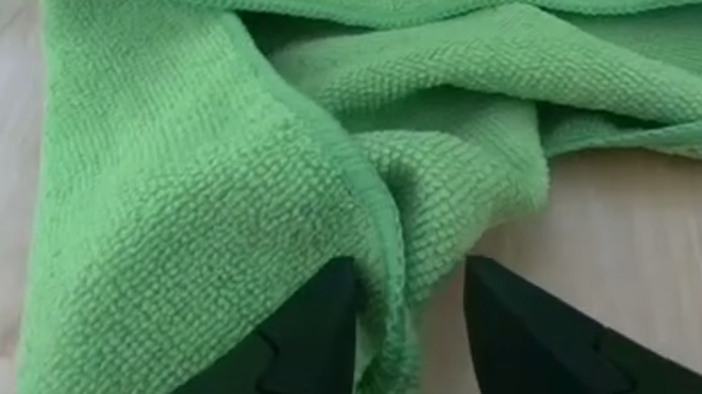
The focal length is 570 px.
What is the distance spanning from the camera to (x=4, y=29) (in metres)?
0.241

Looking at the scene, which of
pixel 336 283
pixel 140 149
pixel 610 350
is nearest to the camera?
pixel 610 350

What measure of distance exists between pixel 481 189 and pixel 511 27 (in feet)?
0.160

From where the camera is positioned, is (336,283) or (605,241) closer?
(336,283)

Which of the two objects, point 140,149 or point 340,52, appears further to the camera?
point 340,52

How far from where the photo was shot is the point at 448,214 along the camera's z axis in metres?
0.109

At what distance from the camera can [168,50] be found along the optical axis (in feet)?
0.460

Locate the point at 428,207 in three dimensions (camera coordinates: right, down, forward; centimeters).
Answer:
(1.5, 0.2, 10.9)

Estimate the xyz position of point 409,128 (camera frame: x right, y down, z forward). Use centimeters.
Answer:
(1.5, -1.7, 14.3)

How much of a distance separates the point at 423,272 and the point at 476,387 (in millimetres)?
45

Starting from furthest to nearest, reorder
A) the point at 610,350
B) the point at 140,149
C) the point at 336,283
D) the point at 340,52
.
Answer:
the point at 340,52, the point at 140,149, the point at 336,283, the point at 610,350

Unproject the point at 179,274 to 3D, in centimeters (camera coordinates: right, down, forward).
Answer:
(-3.3, 1.5, 11.0)

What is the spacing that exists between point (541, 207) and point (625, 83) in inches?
1.38

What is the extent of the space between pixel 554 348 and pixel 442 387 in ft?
0.241

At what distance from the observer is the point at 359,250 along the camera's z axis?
0.107 metres

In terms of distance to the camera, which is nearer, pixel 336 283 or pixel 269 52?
pixel 336 283

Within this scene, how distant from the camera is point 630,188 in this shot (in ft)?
0.476

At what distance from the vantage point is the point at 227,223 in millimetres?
109

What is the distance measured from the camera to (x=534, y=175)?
13.3 centimetres

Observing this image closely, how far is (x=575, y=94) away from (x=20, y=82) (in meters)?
0.204

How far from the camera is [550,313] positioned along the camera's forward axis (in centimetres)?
7.9

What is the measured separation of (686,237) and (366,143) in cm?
8.3

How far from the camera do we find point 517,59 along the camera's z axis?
0.436 feet
